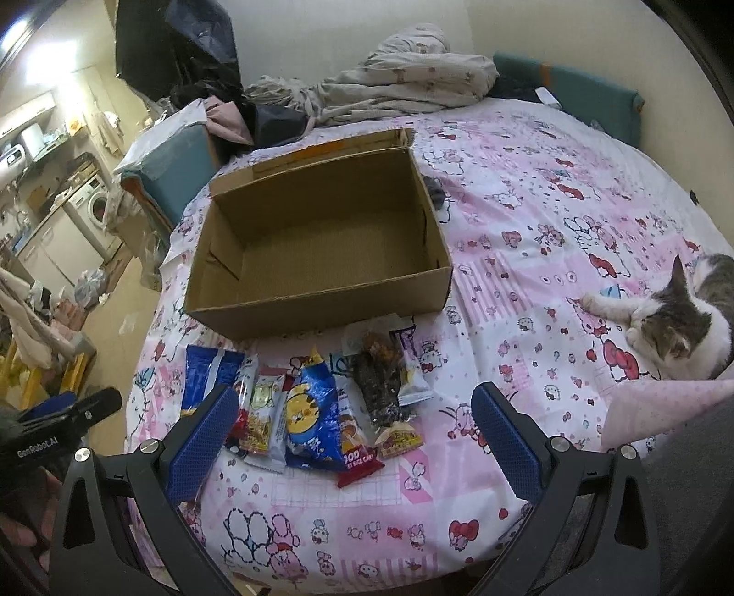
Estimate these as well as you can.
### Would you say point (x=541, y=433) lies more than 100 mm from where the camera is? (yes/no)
No

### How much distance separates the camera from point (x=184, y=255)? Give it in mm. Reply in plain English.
I'd say 512 mm.

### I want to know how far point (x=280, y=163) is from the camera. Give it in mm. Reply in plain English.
It's roughly 477 mm from the lens.

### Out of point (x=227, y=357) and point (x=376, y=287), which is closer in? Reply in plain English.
The nearer one is point (x=376, y=287).

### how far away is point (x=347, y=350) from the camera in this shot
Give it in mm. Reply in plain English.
It's about 305 mm away.

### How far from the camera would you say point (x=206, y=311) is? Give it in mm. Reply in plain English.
The depth is 265 mm.

